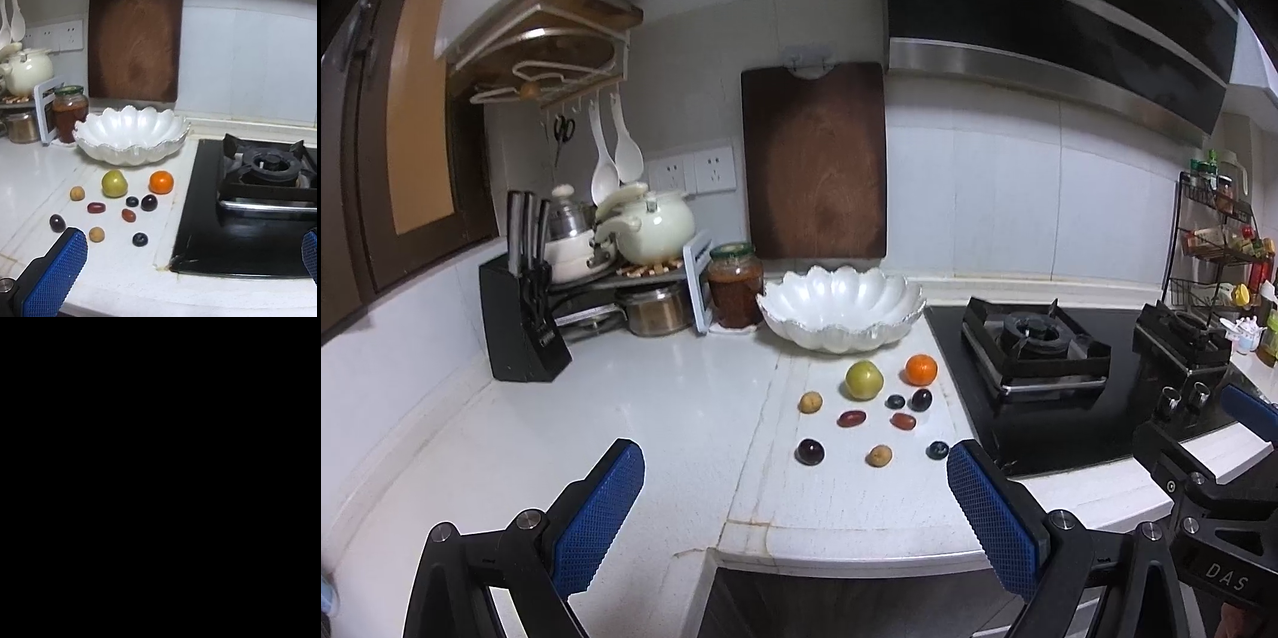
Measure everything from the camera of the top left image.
Question: If I'm looking through this camera, how far away is the green apple at pixel (114, 184)?
[A] 97cm
[B] 442cm
[C] 46cm
[D] 208cm
Answer: [C] 46cm

Question: camera to the black gas hob at pixel (277, 181) longer than camera to the white scalloped bowl at pixel (131, 135)?
[A] No
[B] Yes
Answer: [A] No

Question: How far into the scene is the surface at (294, 110), counting from the camera?
[A] 132cm
[B] 67cm
Answer: [B] 67cm

Question: Depth of the surface at (13, 122) from the viewer?
[A] 67cm
[B] 126cm
[C] 234cm
[D] 36cm
Answer: [A] 67cm

Question: camera to the surface at (184, 41) distance pls
[A] 36cm
[B] 66cm
Answer: [B] 66cm

Question: Is the gap between the camera and the surface at (132, 88) smaller than 42cm?
[A] No
[B] Yes
Answer: [A] No

Question: How far away from the viewer does the surface at (27, 26) sit?
[A] 35cm
[B] 73cm
[C] 106cm
[D] 50cm
Answer: [B] 73cm

Question: Next: the surface at (307, 304) or the surface at (250, 172), which is closer to the camera?
[A] the surface at (307, 304)
[B] the surface at (250, 172)
Answer: [A] the surface at (307, 304)

